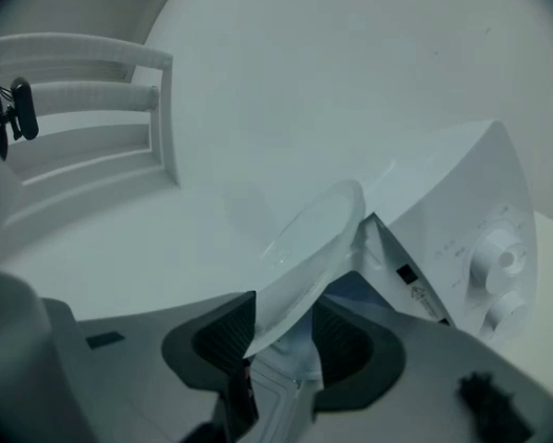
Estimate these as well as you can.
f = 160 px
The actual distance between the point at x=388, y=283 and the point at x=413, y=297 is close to 3.5 centimeters.
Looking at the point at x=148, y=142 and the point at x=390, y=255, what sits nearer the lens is the point at x=390, y=255.
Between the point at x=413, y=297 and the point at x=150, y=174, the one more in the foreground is the point at x=413, y=297.
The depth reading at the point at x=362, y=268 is 12.5 centimeters.
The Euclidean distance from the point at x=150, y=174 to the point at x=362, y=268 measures 109.7 centimeters.
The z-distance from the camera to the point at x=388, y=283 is 12.0 centimeters.
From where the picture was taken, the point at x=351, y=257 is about 12.7 centimeters away.
